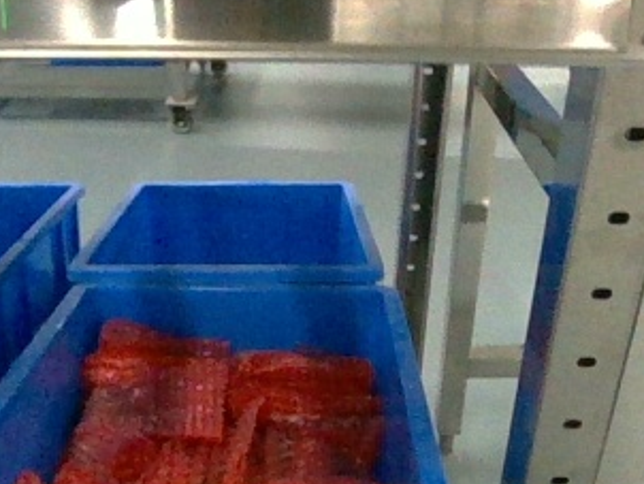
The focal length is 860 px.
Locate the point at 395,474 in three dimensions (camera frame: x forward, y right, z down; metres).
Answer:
(0.724, 0.063, 0.200)

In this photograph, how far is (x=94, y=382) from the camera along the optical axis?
856mm

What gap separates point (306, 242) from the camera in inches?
55.06

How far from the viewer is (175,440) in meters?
0.764

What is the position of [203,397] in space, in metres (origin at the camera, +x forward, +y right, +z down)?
(0.814, -0.115, 0.151)

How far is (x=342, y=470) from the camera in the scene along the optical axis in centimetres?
79.4

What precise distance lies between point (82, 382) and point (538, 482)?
48.3 centimetres

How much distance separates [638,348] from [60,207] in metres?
0.896

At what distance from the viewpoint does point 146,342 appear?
2.914 ft

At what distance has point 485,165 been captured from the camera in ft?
3.755

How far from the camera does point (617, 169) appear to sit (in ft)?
1.580

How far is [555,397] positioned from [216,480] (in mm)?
316

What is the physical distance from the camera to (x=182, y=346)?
2.929 ft

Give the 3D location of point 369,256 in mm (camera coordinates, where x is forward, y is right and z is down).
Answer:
(996, 54, 19)

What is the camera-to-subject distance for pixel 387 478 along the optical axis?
0.778 meters

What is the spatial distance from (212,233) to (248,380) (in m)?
0.575
